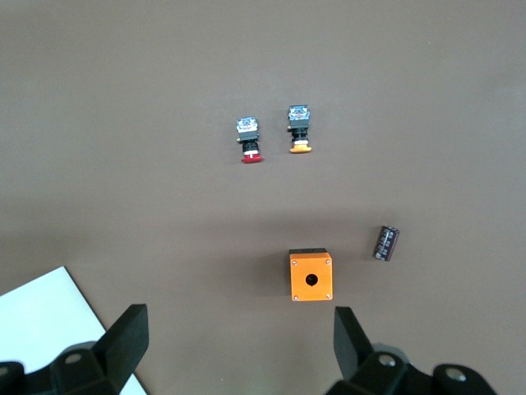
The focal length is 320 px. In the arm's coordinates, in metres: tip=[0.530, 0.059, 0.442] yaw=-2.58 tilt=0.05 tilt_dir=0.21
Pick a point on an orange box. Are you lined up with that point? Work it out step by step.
Orange box: pixel (311, 263)
Spot straight below the gripper: (267, 206)
Error right in the picture ~ 0.077 m
Error up in the picture ~ -0.093 m
Picture right, in the arm's axes = (cos(yaw), sin(yaw)) = (cos(-2.58), sin(-2.58)) = (-0.846, -0.533)
Picture up, in the arm's axes = (-sin(yaw), cos(yaw)) = (0.533, -0.846)
Move = error right * picture right + error up * picture up = 0.077 * (-0.846, -0.533) + (-0.093) * (0.533, -0.846) = (-0.115, 0.038) m
Goal = tip + move = (0.530, 0.059) + (-0.115, 0.038) = (0.415, 0.097) m
Length of the move = sqrt((-0.115)**2 + 0.038**2) = 0.121 m
Lined up (within 0.02 m)? 0.121 >= 0.02, so no
